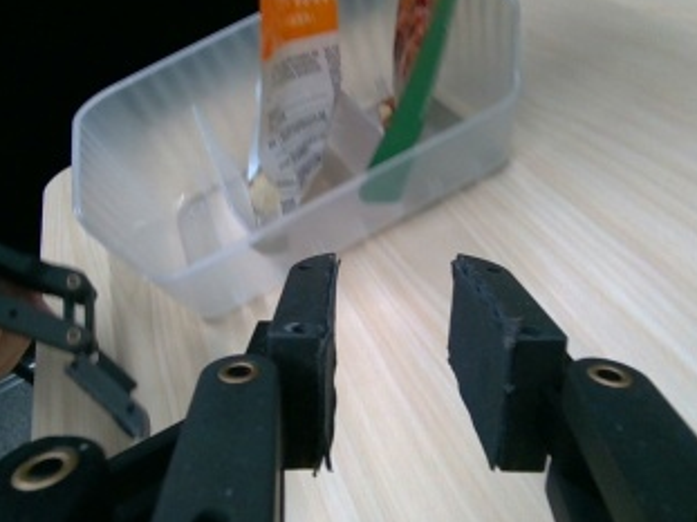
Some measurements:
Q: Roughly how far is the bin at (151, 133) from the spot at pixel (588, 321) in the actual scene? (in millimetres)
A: 282
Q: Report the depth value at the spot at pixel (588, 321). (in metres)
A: 0.217
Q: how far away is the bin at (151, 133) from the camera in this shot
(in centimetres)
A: 32.0
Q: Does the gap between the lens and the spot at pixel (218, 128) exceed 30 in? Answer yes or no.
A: no
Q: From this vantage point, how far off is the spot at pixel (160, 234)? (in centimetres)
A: 31.8
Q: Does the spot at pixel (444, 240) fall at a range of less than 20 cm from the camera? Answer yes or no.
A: no
